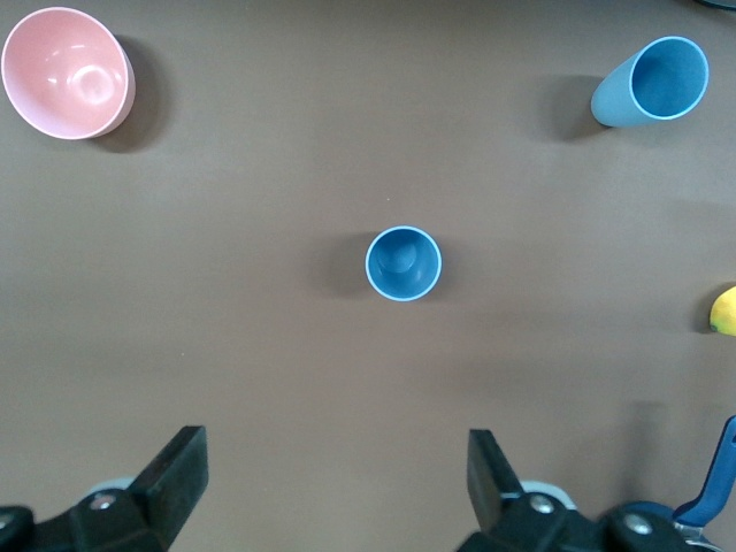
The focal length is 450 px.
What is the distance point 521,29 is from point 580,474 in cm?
58.7

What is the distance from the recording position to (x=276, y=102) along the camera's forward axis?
21.04 inches

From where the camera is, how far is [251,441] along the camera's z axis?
0.605 m

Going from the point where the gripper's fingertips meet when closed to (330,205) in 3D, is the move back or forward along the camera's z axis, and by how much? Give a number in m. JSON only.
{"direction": "forward", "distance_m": 0.391}

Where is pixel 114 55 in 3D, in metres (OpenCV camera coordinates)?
(-0.291, -0.252, 0.500)

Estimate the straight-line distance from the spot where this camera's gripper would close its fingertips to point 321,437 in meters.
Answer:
0.472

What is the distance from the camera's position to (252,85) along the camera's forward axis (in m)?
0.531

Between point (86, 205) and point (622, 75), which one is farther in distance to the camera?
point (86, 205)

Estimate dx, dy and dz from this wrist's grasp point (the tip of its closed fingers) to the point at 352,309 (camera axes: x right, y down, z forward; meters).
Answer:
(-0.013, -0.018, 0.412)

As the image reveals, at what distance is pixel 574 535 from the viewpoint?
0.323 ft

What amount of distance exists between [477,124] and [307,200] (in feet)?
0.747

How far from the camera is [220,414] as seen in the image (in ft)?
1.965

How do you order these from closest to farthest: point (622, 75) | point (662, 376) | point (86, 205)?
point (622, 75), point (86, 205), point (662, 376)

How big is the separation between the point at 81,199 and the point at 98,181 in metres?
0.033

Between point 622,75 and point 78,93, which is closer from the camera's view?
point 622,75

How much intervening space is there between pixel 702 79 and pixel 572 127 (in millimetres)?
131

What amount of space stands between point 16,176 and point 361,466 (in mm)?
580

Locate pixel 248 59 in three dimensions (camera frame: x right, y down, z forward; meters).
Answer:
(-0.145, -0.260, 0.526)

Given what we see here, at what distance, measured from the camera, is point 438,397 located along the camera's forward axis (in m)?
0.595

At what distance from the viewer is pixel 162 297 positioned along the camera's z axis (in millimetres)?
573

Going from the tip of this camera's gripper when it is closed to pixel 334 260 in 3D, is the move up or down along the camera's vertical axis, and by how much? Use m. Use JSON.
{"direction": "up", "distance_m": 0.082}

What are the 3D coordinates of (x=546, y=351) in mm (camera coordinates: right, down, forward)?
(232, 97, 585)

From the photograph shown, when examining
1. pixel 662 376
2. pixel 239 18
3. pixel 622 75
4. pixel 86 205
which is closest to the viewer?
pixel 622 75

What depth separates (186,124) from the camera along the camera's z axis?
1.766 feet

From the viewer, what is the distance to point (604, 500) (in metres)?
0.622

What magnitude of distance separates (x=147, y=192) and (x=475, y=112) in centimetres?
41.6

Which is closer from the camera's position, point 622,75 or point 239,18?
point 622,75
